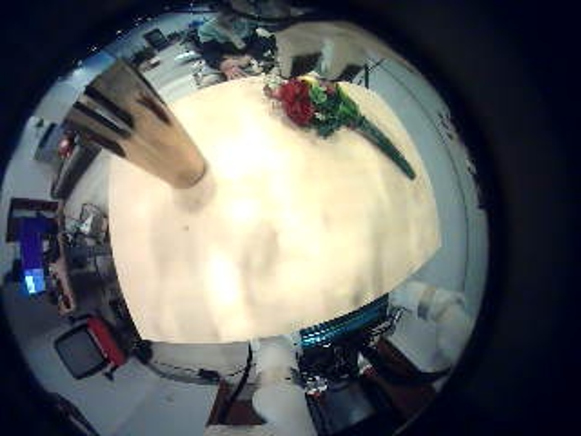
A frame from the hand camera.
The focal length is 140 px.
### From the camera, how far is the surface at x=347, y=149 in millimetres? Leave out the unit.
238

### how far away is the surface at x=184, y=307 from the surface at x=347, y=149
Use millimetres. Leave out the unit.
571

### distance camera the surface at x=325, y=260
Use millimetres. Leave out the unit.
257

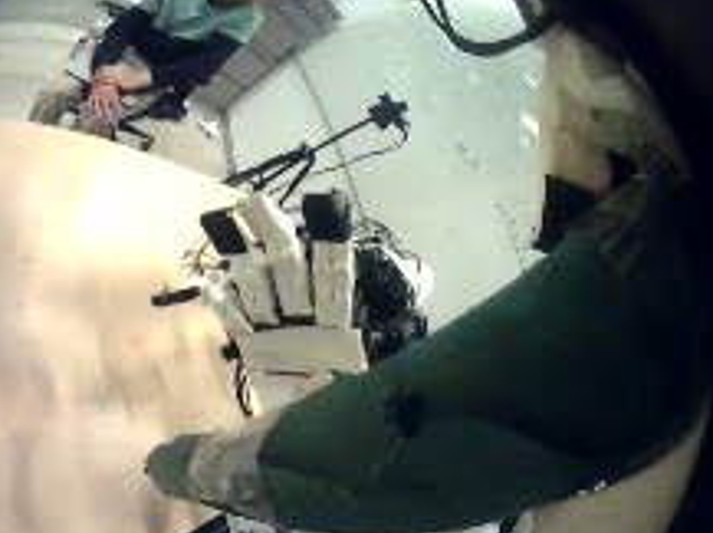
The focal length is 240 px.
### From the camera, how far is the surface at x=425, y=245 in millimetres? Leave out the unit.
1217

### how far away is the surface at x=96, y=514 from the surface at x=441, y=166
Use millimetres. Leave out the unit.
1607

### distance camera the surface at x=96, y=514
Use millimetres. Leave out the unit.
81

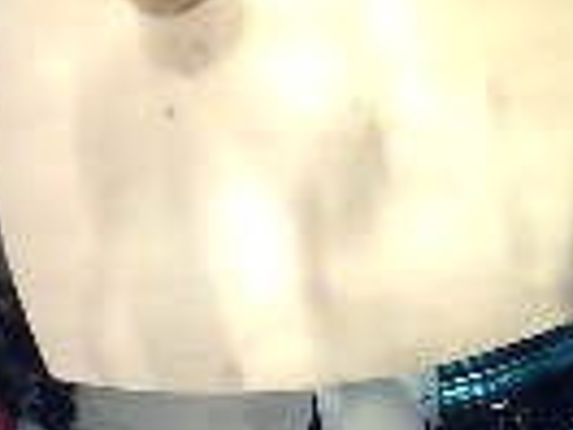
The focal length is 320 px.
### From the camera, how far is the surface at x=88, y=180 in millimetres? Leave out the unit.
308

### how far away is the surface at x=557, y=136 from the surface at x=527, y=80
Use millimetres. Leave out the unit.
60

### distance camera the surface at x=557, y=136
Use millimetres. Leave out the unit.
234

